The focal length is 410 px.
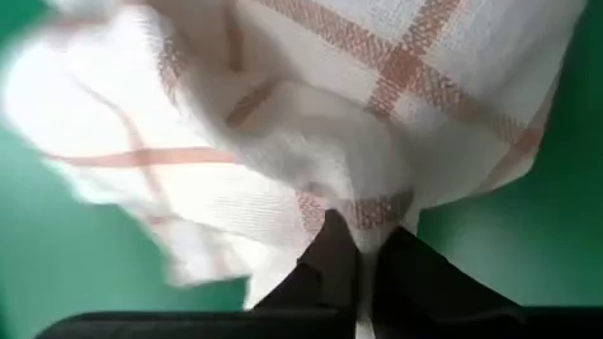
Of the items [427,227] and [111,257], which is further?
[111,257]

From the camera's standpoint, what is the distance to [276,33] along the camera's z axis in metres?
0.149

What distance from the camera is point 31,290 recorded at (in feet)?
1.123

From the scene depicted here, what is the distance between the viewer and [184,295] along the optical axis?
0.259 m

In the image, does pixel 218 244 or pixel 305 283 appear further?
pixel 218 244

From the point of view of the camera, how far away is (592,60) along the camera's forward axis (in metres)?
0.145

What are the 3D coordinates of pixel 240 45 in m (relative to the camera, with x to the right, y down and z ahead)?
(-0.023, -0.046, 0.153)

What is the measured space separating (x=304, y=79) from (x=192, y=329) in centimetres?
12.0

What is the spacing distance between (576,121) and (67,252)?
1.088 feet

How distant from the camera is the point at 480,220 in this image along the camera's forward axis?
172 mm

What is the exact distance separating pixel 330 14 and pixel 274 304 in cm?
10.9

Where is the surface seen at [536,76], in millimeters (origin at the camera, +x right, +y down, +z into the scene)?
(80, -32, 135)

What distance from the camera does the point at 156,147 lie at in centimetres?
15.0

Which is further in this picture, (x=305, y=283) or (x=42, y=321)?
(x=42, y=321)

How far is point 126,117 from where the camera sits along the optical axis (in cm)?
15.1

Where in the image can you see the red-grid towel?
(328, 93)

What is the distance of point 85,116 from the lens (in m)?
0.160

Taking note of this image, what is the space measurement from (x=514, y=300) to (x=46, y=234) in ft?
1.064
